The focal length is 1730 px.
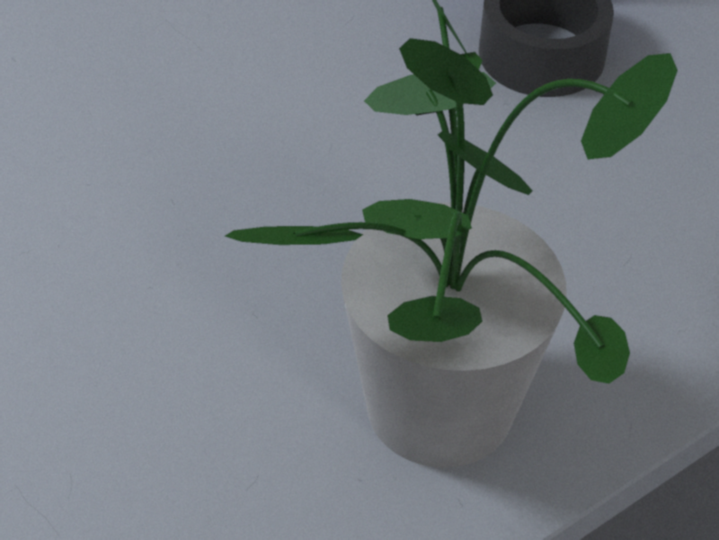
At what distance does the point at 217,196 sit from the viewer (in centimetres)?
124.7

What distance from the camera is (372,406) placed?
1078 millimetres

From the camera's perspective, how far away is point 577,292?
47.10 inches

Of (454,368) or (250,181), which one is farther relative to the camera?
(250,181)

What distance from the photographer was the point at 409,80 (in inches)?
38.95

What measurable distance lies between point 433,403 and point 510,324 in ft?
0.215

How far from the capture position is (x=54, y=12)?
4.526 feet

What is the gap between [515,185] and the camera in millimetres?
976

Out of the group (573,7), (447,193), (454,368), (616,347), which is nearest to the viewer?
(616,347)

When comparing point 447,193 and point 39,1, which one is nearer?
point 447,193

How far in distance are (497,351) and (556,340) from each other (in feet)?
0.574

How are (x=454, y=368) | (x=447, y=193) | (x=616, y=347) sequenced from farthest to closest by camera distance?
(x=447, y=193)
(x=454, y=368)
(x=616, y=347)

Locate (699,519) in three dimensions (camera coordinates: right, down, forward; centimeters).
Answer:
(35.3, 25.8, 179.7)

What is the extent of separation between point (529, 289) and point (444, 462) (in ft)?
0.427

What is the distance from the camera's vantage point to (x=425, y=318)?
815 millimetres

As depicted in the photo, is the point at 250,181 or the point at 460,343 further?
the point at 250,181

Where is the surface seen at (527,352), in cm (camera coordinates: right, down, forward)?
(9.7, 4.7, 100.0)

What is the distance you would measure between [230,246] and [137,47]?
226 mm

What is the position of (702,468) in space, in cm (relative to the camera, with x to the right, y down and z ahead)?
(36.4, 21.0, 184.1)

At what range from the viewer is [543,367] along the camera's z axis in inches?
45.27

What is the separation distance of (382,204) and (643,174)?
336 millimetres

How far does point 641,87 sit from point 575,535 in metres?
0.356

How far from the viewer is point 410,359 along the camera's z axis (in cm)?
99.3
